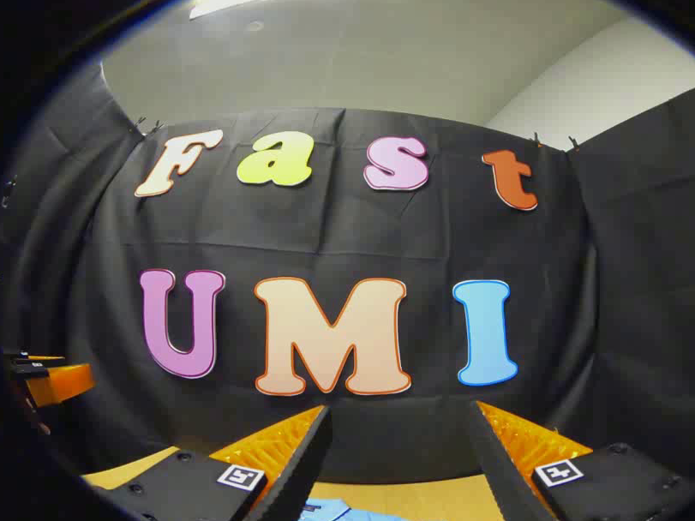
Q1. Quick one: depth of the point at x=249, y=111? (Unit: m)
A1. 0.827

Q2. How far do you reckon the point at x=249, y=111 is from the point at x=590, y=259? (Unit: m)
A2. 1.345

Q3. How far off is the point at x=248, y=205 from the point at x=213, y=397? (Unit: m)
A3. 0.557

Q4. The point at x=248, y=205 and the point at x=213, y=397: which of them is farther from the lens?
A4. point at x=248, y=205

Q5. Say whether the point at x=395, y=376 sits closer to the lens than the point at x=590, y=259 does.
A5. Yes

